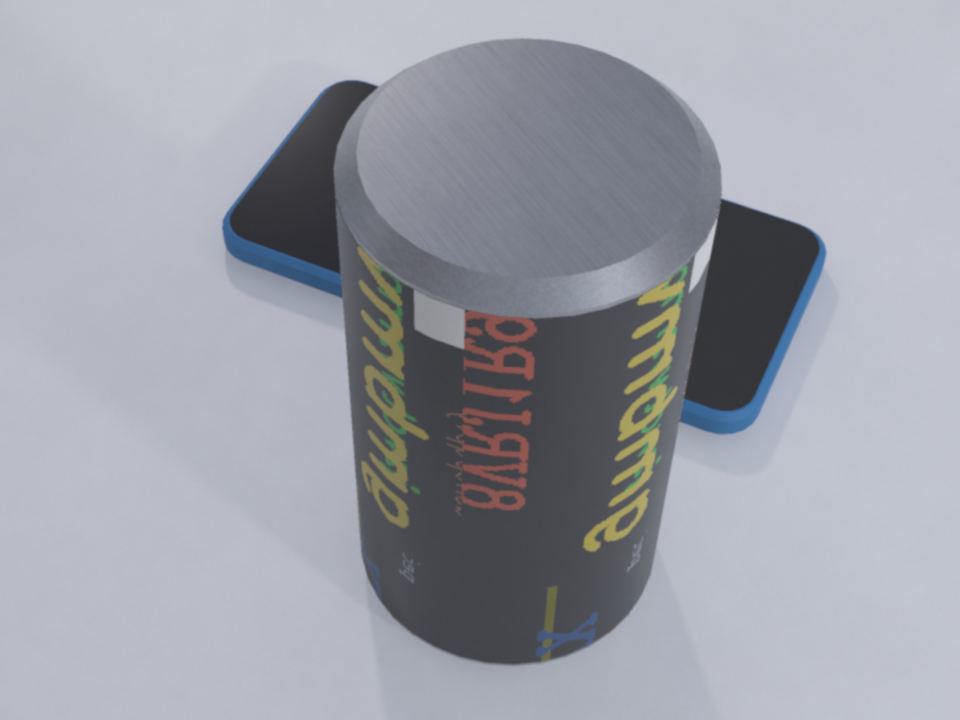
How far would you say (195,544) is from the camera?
0.368m

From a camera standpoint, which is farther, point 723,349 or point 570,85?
point 723,349

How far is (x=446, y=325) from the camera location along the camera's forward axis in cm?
26.3

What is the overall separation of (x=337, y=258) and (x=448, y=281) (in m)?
0.158

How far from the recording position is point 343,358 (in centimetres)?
40.3

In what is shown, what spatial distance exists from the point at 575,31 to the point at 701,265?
0.225 m

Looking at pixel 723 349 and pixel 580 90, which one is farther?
pixel 723 349

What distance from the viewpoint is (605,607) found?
1.112 ft

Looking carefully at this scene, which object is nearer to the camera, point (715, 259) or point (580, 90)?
point (580, 90)

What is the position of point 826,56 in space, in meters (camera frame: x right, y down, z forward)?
(0.101, -0.089, 0.478)

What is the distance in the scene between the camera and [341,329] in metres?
0.408

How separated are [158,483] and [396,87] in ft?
0.443

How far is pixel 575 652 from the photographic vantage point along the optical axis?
34.7 cm

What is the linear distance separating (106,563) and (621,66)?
164 millimetres

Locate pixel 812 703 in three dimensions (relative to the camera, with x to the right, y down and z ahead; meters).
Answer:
(0.070, 0.073, 0.345)

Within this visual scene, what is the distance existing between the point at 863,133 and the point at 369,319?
0.226m

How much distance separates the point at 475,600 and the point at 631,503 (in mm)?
39

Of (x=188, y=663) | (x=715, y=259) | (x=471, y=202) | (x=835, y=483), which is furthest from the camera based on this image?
(x=715, y=259)

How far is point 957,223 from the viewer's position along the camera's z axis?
43.6 cm

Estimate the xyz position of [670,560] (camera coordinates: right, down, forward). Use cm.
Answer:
(4.3, 4.5, 36.7)

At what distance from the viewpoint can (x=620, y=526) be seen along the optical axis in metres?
0.316

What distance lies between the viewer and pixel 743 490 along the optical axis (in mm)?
380

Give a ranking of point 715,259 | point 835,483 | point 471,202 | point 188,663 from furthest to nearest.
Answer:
point 715,259
point 835,483
point 188,663
point 471,202
